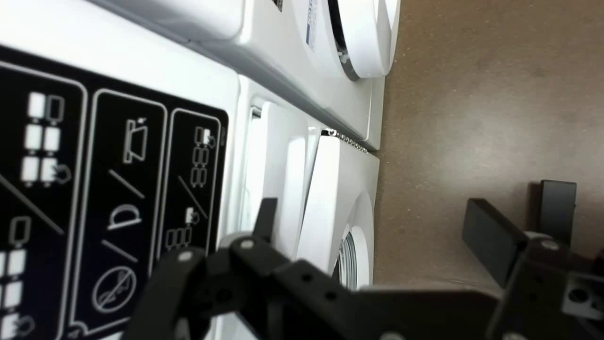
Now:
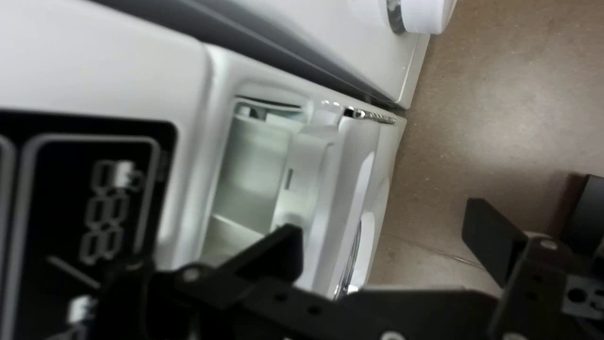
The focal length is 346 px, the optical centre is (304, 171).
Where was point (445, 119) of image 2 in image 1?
[412, 154]
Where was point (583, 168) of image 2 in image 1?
[537, 176]
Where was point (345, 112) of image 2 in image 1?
[322, 132]
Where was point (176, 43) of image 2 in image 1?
[225, 69]
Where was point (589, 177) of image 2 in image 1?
[543, 183]
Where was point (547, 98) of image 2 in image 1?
[492, 123]
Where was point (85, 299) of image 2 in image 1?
[191, 210]
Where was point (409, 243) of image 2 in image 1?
[405, 273]
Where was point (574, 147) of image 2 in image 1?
[525, 159]
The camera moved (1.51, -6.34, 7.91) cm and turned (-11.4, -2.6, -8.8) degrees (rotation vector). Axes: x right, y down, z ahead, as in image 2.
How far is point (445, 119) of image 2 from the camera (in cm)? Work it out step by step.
Same point in image 1: (412, 154)
Lens distortion: small
Corrected for the turn = (412, 154) rotated by (11.4, 2.6, 8.8) degrees = (439, 102)
Shift in y = 102 − 119 = -17 px
Pixels from centre = 102 − 171 = -69 px
Depth = (focal length × move down − pixels from centre × move ahead) / shift = (346 × (-6.34) − (-69) × 7.91) / (-17) = (-2193.64 − (-545.79)) / (-17) = -1647.85 / (-17) = 96.9 cm
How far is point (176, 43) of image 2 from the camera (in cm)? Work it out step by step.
Same point in image 1: (225, 69)
Lens distortion: small
Corrected for the turn = (225, 69) rotated by (11.4, 2.6, 8.8) degrees = (259, -21)
Shift in x = 259 − 176 = 83 px
Pixels from centre = 259 − 304 = -45 px
Depth = (focal length × move right − pixels from centre × move ahead) / shift = (346 × 1.51 − (-45) × 7.91) / 83 = (522.46 − (-355.95)) / 83 = 878.41 / 83 = 10.6 cm
